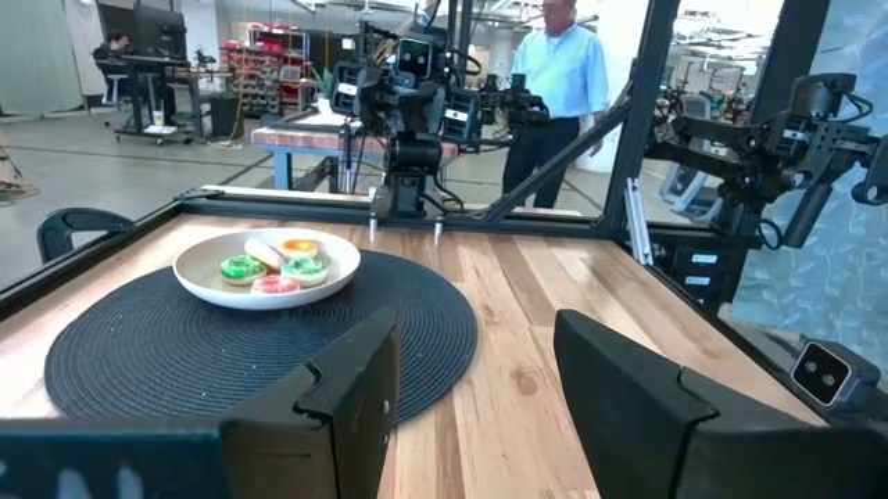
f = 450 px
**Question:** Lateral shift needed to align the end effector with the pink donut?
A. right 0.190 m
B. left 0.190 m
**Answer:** B

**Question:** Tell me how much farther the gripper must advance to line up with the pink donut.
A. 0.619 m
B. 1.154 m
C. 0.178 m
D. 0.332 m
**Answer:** D

